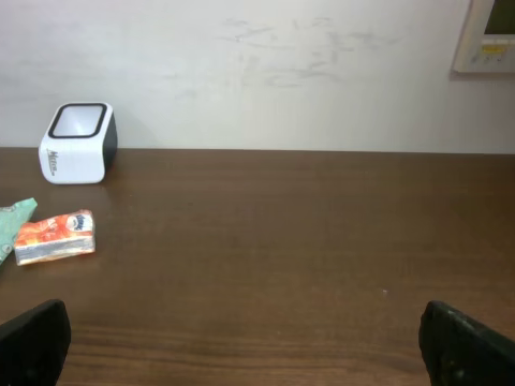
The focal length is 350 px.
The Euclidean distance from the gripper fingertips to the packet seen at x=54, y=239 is 0.323 m.
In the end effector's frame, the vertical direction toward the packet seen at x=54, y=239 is down.
